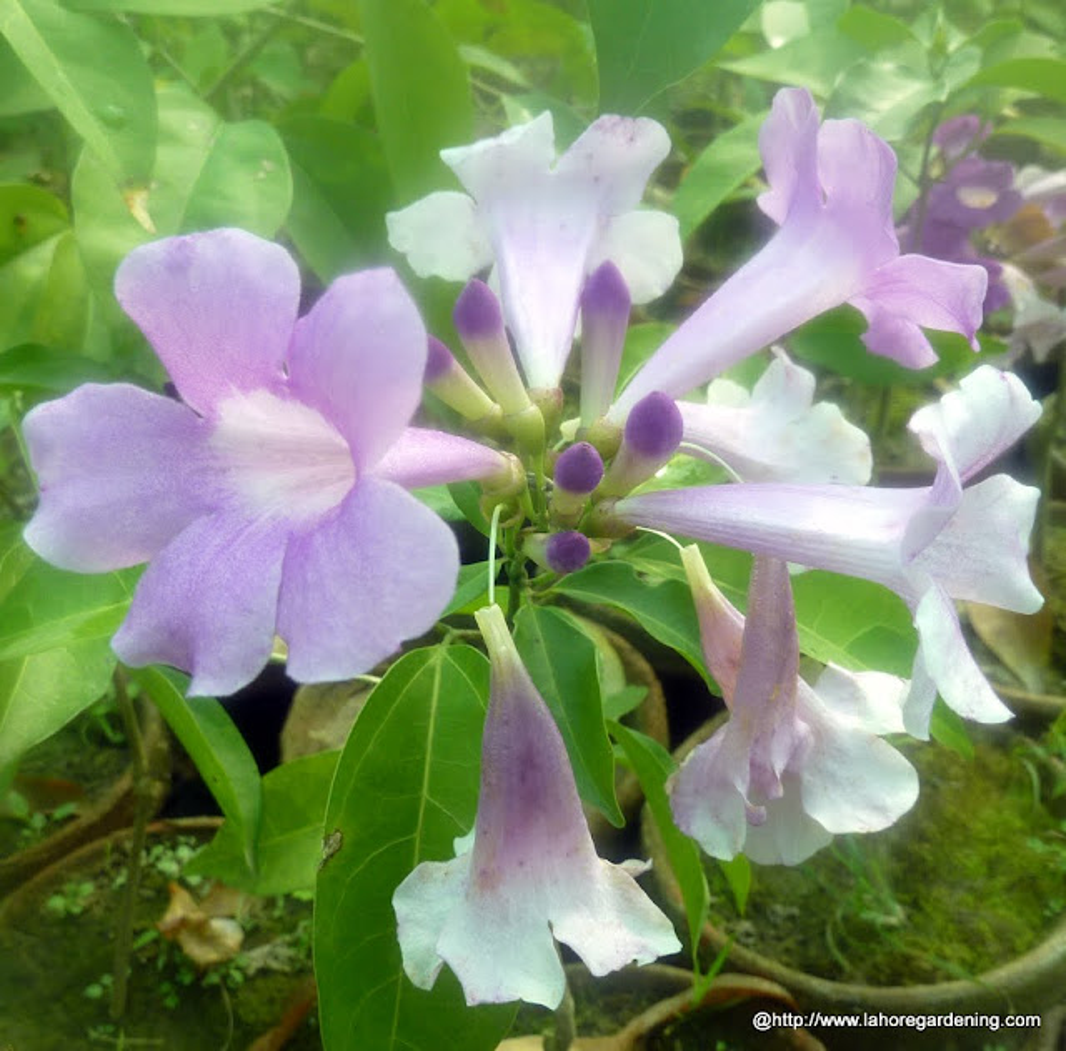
Q1. Would a 5 cm slot accommodate the flower petal at pixel (363, 582) widthwise? Return a boolean.
A1. true

Q2. how long is the purple flower bud at pixel (490, 347) actually, not in the image
No need to be exact.
A2. 2 cm

Q3. Tell me the distance from the camera to the green leaf at pixel (672, 836). No need to be exact.
A3. 24 cm

Q4. Estimate the distance between the camera and the flower petal at pixel (363, 582). No need to be exact.
A4. 16 cm

Q5. Tell me how far into the scene the purple flower bud at pixel (490, 347) sits, measured from the camera. No need to be exact.
A5. 22 cm

Q6. What's the distance between the flower petal at pixel (363, 582) and the vine stem at pixel (134, 845)? No need to be exact.
A6. 18 cm

